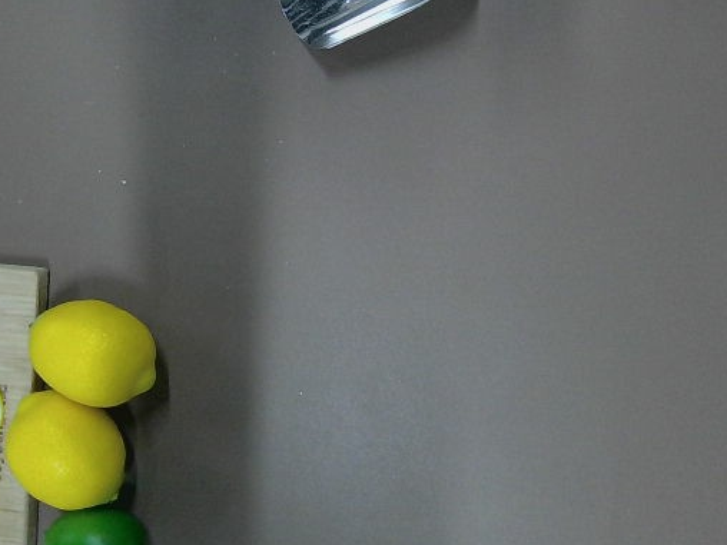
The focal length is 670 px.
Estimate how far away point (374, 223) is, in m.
0.471
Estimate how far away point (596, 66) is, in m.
0.455
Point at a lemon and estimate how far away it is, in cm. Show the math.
Location: (79, 398)
Edge pixels: (30, 354), (156, 354)
Apparent span = 156 − 30 = 126 px
Real span ≈ 8.1 cm
Distance = focal length × real span ÷ apparent span = 670 × 8.1 ÷ 126 = 43.1 cm
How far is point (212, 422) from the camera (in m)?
0.485
